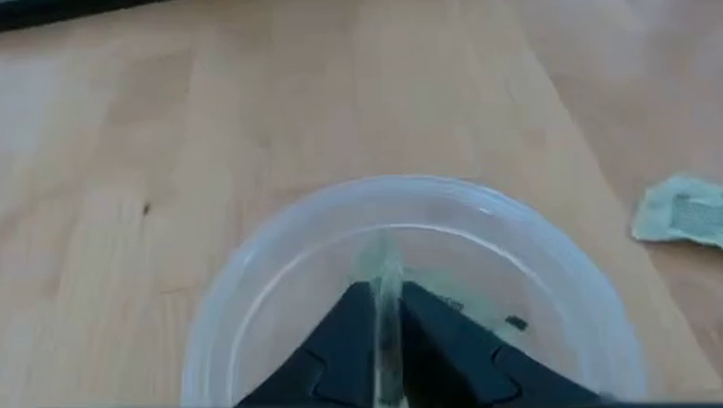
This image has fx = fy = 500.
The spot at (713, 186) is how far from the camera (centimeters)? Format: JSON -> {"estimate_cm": 20.0}
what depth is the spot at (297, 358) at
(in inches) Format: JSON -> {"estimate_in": 2.8}
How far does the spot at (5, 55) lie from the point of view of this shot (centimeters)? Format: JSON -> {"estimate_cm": 32.0}
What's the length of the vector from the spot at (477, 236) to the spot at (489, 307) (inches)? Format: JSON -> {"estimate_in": 0.9}
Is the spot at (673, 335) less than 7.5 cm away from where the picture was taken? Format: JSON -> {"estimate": false}
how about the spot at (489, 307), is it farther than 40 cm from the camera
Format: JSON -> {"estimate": false}
